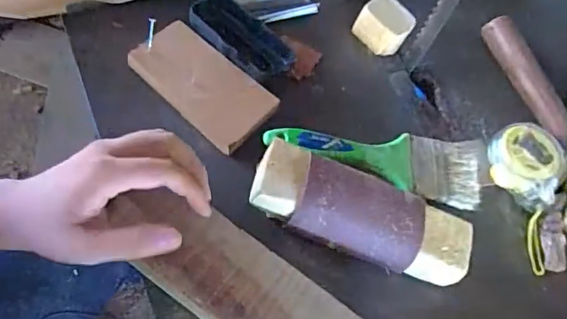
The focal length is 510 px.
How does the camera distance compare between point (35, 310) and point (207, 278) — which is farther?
point (35, 310)

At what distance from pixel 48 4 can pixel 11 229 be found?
9.45 inches

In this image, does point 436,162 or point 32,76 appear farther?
point 32,76

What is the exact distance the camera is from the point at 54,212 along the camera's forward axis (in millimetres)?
327

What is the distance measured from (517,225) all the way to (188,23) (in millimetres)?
357

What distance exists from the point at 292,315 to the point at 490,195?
0.775 feet

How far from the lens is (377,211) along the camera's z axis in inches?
15.79

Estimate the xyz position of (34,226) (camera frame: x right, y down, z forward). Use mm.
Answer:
(-171, 46, 330)

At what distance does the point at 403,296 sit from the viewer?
17.03 inches

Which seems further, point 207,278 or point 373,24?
point 373,24

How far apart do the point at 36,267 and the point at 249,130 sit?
303 millimetres

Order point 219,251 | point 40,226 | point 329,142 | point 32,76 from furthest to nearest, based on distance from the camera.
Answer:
point 32,76, point 329,142, point 219,251, point 40,226

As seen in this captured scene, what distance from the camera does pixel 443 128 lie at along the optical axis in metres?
0.525

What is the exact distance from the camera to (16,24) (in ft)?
4.262

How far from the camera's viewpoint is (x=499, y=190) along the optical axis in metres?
0.499

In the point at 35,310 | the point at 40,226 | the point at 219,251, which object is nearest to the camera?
the point at 40,226

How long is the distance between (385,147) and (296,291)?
0.552 ft

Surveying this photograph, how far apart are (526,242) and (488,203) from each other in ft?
0.150

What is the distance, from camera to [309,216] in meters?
0.395

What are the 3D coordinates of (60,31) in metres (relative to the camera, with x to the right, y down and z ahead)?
(-0.594, -0.339, 1.294)

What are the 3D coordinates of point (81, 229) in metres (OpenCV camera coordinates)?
(-0.136, 0.047, 0.327)

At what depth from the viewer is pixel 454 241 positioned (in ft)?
1.367

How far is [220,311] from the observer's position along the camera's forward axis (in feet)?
1.147
